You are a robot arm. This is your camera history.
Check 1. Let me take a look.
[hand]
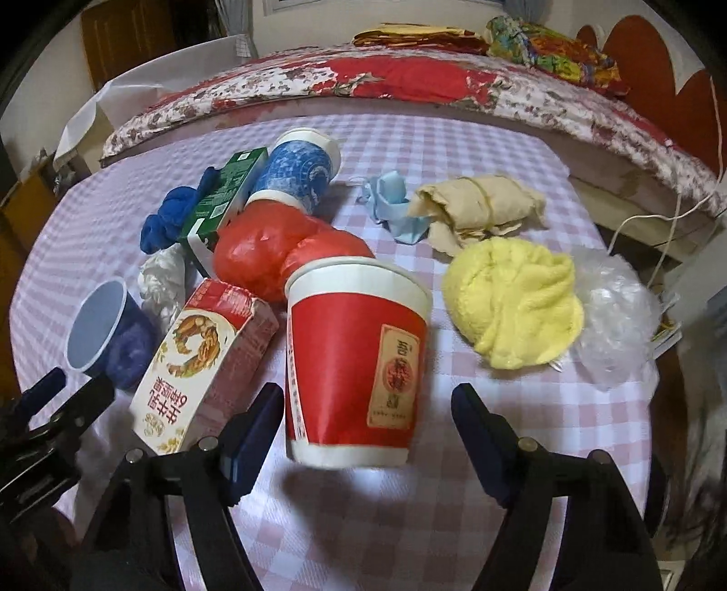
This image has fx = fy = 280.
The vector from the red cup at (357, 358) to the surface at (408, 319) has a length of 0.027 meters.
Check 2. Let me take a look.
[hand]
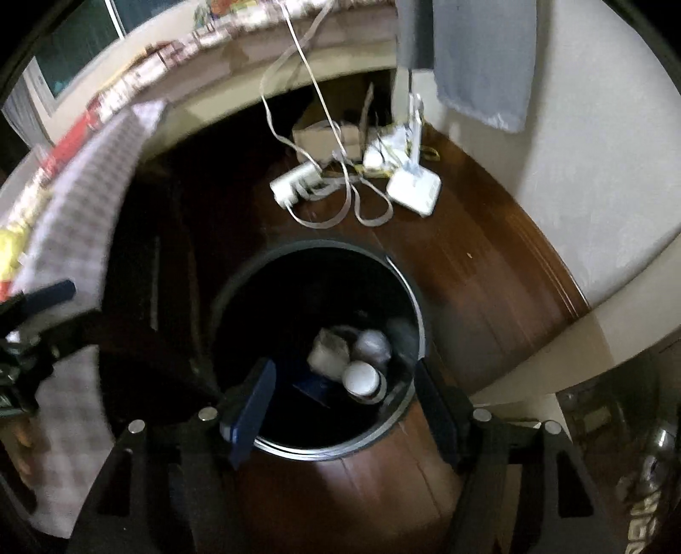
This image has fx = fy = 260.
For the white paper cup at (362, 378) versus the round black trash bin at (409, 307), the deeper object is the white paper cup.
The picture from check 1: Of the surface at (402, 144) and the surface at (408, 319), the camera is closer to the surface at (408, 319).
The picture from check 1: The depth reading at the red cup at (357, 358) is 0.097 meters.
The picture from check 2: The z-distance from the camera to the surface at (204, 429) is 0.065 meters.
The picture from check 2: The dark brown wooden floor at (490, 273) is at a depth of 0.512 meters.
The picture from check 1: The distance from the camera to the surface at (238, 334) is 0.140 meters.
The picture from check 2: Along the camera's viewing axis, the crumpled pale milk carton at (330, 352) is 0.420 meters out.
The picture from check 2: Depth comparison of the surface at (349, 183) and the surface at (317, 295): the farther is the surface at (349, 183).
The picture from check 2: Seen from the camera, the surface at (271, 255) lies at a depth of 0.302 meters.
